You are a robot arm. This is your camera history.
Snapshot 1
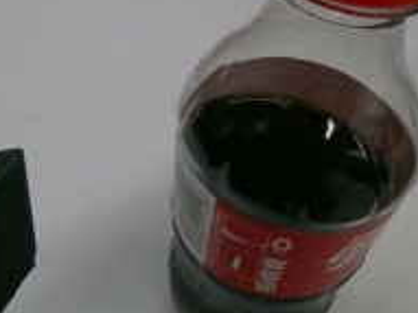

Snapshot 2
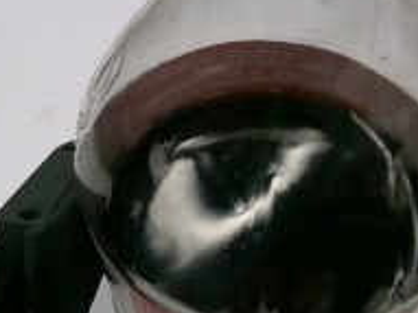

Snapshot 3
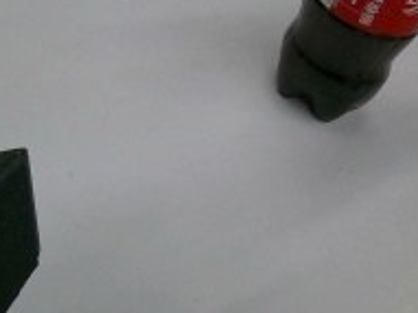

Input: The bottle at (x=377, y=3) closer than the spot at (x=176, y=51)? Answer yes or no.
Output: Yes.
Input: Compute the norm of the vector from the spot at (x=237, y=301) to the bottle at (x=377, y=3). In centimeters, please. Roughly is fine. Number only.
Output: 14
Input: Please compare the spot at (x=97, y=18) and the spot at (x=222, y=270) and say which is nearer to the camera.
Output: spot at (x=222, y=270)
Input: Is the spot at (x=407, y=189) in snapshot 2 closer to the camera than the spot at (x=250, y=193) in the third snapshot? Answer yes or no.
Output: Yes.
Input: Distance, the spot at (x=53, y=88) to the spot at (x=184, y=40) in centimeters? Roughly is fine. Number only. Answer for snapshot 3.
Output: 9
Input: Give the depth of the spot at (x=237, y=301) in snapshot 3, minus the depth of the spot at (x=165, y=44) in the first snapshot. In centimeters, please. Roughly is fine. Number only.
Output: -10
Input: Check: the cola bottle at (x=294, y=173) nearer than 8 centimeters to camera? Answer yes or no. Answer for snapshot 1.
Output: No.
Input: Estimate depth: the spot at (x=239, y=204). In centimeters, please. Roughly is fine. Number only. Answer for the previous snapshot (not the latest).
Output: 7
